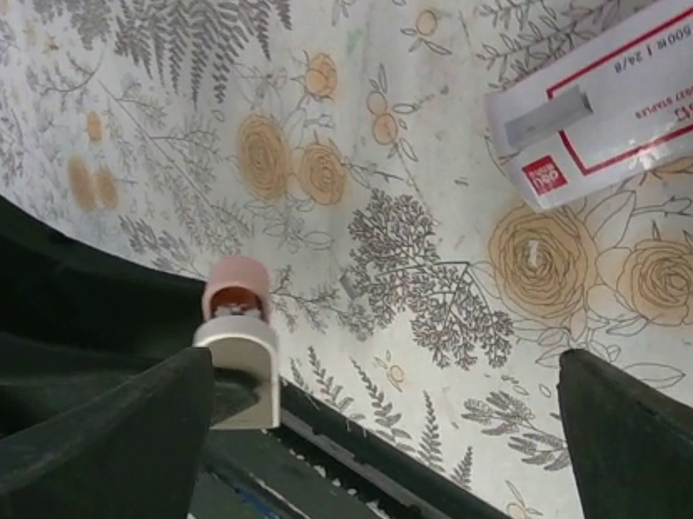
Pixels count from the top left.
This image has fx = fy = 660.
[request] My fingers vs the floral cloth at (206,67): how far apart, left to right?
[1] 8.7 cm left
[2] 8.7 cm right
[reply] [1] 8.7 cm left
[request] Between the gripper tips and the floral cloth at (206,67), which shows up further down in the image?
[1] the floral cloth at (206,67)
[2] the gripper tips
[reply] [2] the gripper tips
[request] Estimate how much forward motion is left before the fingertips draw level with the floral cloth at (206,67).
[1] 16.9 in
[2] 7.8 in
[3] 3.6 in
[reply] [2] 7.8 in
